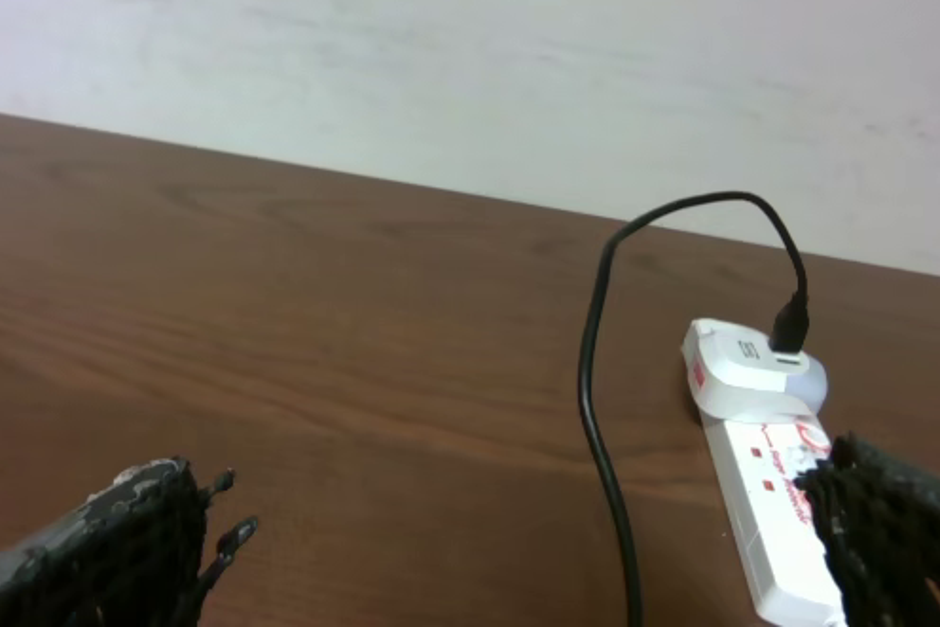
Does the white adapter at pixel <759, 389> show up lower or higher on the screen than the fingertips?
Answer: In the frame, the white adapter at pixel <759, 389> appears higher than the fingertips.
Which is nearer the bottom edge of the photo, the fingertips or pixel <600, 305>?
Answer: The fingertips are nearer the bottom of the photo than pixel <600, 305>.
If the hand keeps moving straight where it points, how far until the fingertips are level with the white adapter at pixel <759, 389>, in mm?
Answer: 207 mm more.
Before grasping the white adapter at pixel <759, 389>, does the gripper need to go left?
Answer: No.
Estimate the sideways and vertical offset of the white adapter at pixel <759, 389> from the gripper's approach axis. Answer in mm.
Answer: Move the gripper 142 mm right and 119 mm down.
